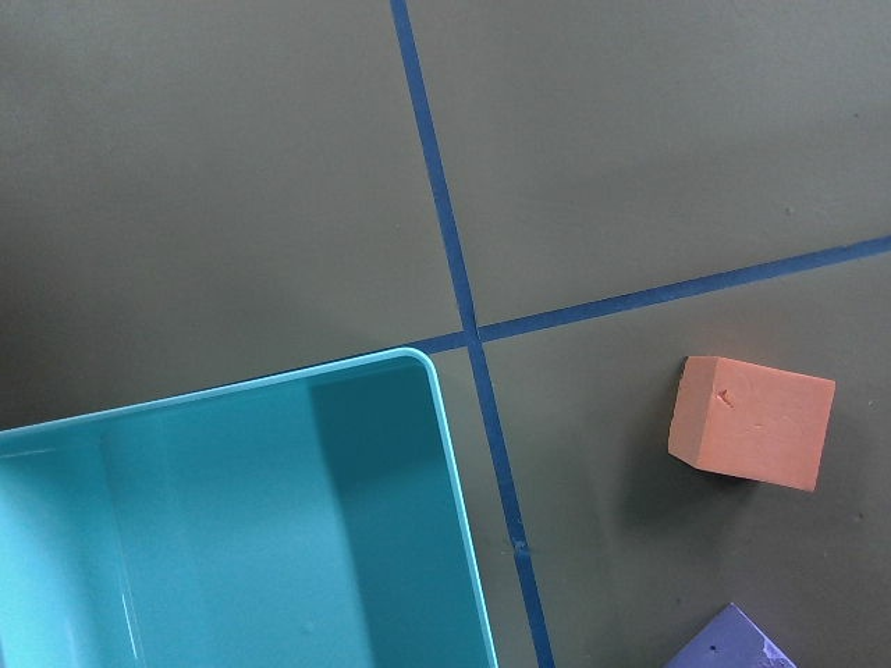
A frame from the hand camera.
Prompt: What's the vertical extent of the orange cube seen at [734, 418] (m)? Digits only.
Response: 0.059

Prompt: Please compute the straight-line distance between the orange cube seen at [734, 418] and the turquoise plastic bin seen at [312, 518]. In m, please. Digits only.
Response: 0.257

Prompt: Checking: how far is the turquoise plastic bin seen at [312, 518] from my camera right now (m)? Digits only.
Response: 0.411

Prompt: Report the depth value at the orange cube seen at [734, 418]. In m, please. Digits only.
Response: 0.343

